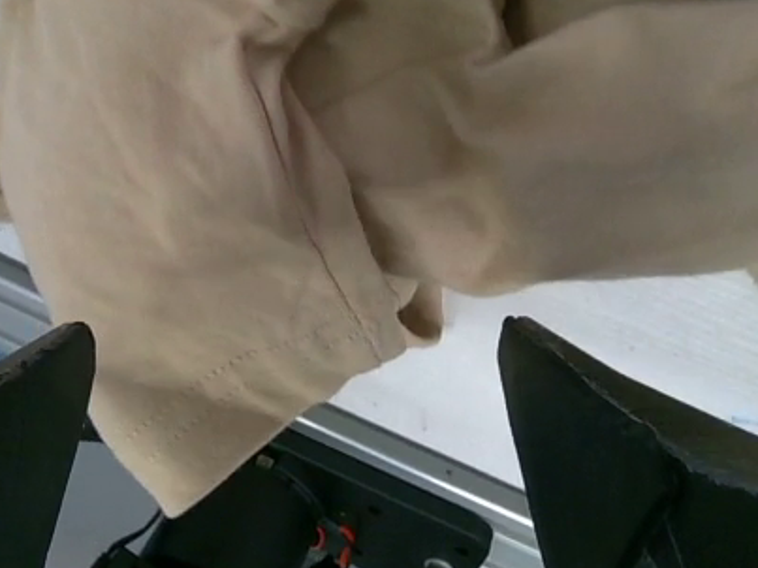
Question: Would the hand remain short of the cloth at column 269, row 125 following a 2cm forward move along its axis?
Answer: yes

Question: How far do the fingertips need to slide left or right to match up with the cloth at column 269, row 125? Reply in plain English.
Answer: Maybe 0.6cm to the left.

